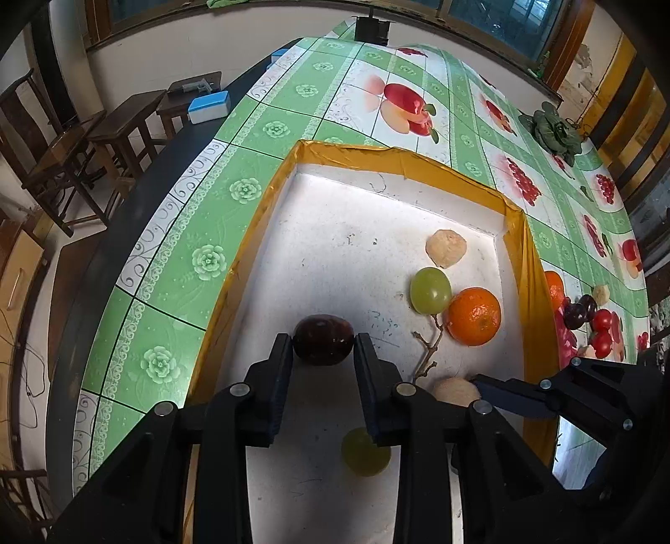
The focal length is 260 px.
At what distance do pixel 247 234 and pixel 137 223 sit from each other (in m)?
0.113

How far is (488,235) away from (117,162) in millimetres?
1671

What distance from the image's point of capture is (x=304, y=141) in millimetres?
156

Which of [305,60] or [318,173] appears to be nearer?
[318,173]

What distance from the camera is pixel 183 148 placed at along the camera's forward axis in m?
0.196

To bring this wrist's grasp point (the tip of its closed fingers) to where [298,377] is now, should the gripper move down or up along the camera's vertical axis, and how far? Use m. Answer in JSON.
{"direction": "down", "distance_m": 0.019}

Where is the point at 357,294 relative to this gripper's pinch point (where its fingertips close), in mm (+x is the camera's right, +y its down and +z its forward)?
(21, -23, 21)

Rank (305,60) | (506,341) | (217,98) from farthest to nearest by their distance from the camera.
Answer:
(305,60) → (217,98) → (506,341)

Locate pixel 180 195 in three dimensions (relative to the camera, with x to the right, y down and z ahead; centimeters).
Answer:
(-9.3, -5.2, 14.5)

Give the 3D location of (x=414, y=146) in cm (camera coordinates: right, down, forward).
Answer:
(9.2, -12.7, 22.2)

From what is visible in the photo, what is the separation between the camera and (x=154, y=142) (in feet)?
3.493

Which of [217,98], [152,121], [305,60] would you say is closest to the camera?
[217,98]

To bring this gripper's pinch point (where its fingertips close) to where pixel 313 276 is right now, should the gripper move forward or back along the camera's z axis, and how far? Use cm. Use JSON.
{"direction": "forward", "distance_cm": 2.1}

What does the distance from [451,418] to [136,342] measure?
0.483 ft

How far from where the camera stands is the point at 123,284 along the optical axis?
0.109 m

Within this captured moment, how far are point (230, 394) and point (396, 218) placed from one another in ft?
0.517

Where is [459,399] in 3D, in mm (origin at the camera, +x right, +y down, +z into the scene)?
(76, 69, 115)

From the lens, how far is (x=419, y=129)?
230 mm

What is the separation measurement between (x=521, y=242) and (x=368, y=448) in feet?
0.588

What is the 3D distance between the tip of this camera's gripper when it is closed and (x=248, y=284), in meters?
0.049

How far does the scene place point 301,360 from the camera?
5.14 inches

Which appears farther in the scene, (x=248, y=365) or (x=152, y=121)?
(x=152, y=121)

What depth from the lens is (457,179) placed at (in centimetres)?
15.6

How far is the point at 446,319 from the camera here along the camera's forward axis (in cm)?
14.3

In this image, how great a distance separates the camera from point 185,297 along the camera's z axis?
5.16 inches

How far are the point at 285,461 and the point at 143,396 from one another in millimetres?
83

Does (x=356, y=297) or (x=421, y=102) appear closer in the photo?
(x=356, y=297)
